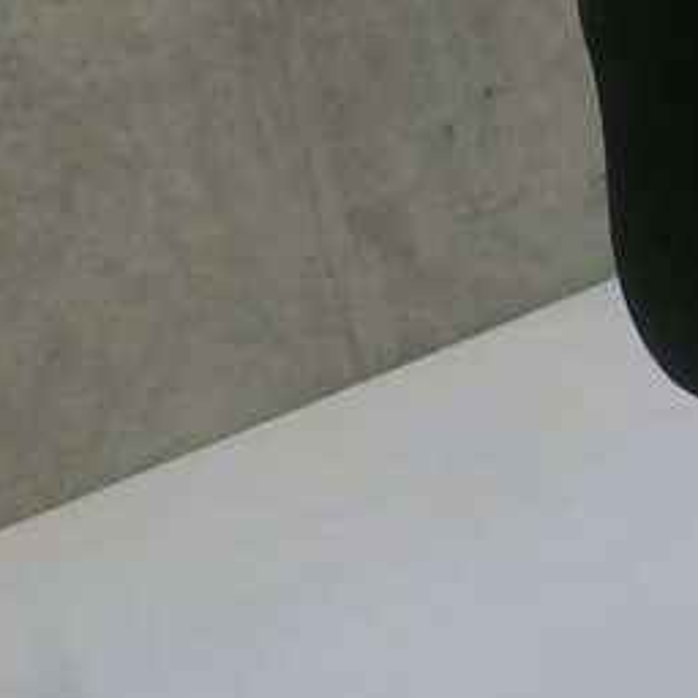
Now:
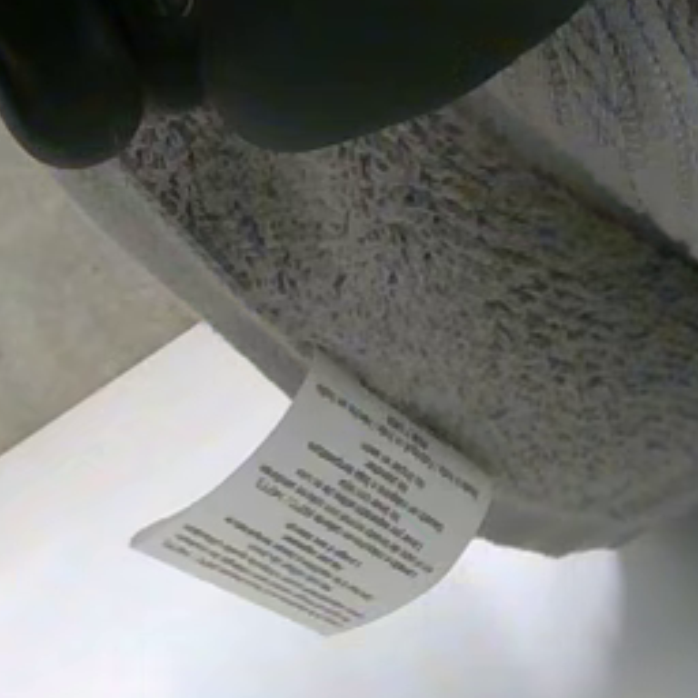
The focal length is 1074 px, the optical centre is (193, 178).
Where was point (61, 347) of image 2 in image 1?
out of view
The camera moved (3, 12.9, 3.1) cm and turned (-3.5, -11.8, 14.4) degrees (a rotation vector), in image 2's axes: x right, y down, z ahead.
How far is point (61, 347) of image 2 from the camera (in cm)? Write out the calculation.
Match in image 1: out of view, so can't triangulate
Depth by eye ≈ 69.2 cm
